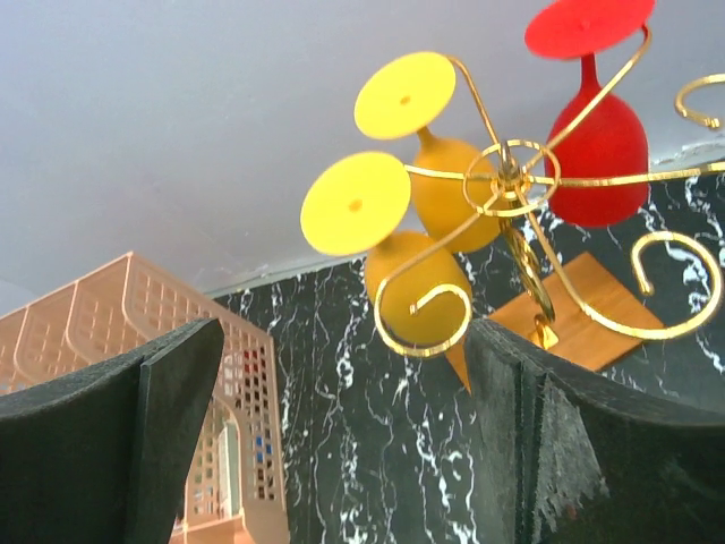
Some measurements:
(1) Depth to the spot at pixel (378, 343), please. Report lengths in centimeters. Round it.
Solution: I'd estimate 62 cm.
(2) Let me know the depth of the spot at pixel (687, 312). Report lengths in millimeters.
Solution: The spot at pixel (687, 312) sits about 480 mm away.
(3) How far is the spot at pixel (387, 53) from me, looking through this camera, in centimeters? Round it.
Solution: Estimated at 46 cm.
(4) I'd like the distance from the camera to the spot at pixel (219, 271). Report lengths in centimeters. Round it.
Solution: The spot at pixel (219, 271) sits about 79 cm away.
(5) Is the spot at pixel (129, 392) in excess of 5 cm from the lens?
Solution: yes
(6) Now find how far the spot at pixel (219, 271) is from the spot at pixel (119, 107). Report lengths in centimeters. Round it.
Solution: Straight line: 34 cm.
